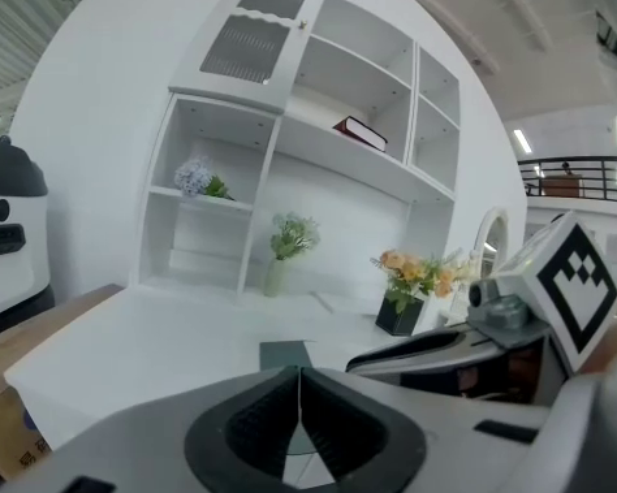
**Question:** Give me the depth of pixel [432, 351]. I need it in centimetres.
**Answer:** ~10.6 cm

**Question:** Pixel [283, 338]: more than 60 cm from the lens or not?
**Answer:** No

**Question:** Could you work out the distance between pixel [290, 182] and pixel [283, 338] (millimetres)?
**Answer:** ~562 mm

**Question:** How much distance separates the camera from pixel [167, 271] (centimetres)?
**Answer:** ~56.3 cm

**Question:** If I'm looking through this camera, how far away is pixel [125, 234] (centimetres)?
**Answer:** ~55.9 cm

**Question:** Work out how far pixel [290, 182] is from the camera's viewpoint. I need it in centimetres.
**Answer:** ~73.5 cm

